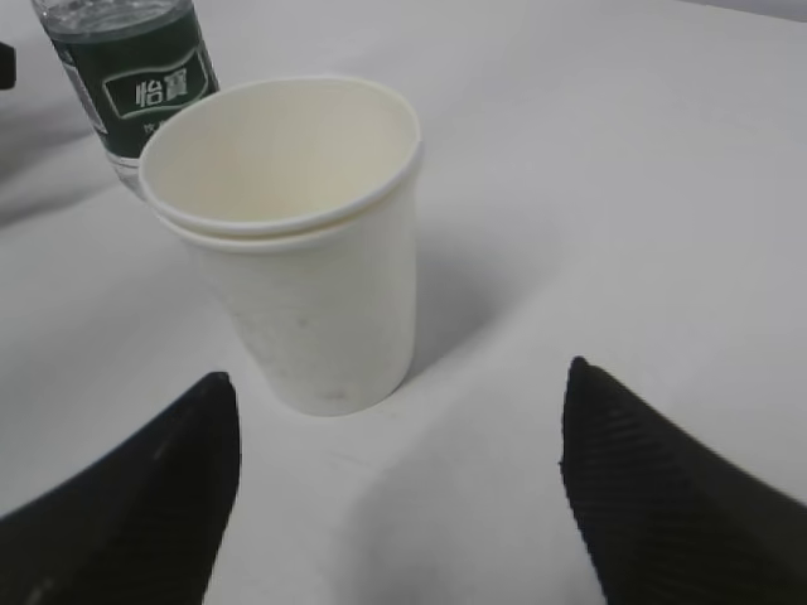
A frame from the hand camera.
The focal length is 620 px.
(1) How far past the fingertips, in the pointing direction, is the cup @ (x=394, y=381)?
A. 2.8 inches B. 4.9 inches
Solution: A. 2.8 inches
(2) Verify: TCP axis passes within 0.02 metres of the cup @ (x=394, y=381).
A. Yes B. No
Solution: B. No
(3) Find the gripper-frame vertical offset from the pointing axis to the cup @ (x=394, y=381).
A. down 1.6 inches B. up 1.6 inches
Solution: A. down 1.6 inches
